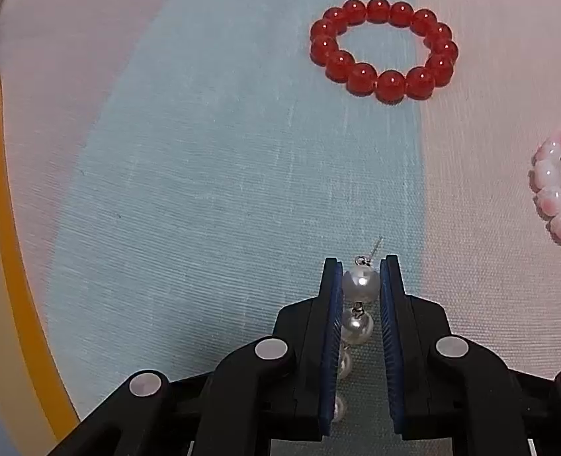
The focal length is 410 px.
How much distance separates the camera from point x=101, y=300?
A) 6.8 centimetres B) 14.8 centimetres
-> B)
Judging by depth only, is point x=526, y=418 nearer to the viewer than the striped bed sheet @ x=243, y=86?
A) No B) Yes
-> B)
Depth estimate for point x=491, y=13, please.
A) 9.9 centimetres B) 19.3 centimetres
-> B)
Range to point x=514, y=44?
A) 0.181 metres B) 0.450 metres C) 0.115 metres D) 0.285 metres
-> A)
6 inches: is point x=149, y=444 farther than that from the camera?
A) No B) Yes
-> A)
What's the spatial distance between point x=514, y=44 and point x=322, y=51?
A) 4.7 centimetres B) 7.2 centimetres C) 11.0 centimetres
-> C)
